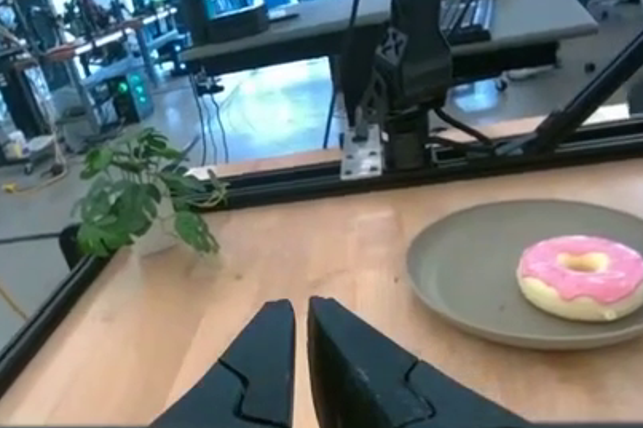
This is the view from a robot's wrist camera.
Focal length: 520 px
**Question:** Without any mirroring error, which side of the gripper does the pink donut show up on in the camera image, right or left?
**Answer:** right

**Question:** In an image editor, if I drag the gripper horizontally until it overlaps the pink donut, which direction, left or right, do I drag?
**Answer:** right

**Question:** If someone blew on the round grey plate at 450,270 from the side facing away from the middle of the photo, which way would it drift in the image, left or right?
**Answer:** left

